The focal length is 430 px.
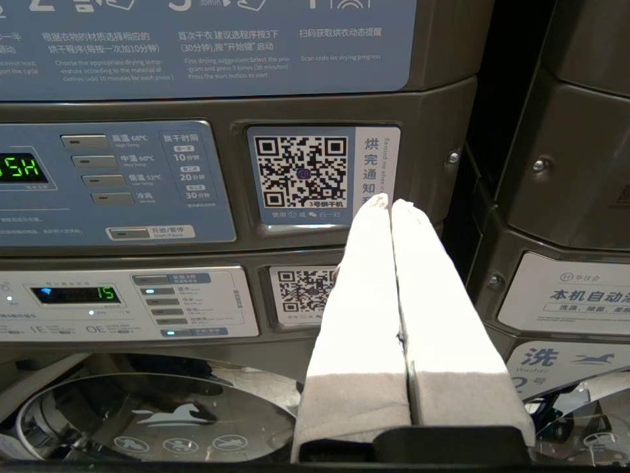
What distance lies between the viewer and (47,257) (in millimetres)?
360

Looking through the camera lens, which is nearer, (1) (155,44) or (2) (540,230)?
(1) (155,44)

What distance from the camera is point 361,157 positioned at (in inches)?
11.50

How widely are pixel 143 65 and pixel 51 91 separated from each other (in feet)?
0.192

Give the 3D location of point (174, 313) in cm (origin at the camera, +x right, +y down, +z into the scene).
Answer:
(-12.9, 7.1, 40.9)

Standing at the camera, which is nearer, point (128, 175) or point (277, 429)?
point (128, 175)

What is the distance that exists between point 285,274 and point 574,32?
273 millimetres

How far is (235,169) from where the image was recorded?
11.69 inches

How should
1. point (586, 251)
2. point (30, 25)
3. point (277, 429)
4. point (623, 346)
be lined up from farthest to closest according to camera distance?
point (277, 429) > point (623, 346) > point (586, 251) > point (30, 25)

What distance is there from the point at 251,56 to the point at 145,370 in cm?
41.5

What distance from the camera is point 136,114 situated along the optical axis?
0.268m

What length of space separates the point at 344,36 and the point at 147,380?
0.493m

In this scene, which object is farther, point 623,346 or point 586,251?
point 623,346

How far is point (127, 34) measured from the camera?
0.770 feet

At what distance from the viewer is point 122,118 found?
0.889ft

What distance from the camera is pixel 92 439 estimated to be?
68.5 cm

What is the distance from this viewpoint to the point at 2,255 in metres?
0.363

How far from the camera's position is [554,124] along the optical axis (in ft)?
0.944

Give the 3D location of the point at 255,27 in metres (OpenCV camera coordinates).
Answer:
(-0.031, -0.110, 0.231)

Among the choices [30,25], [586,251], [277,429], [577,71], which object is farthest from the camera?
[277,429]

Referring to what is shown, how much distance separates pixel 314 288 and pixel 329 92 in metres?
0.190

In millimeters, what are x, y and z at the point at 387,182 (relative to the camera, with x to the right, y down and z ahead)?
(52, -39, 307)

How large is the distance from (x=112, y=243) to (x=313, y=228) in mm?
155
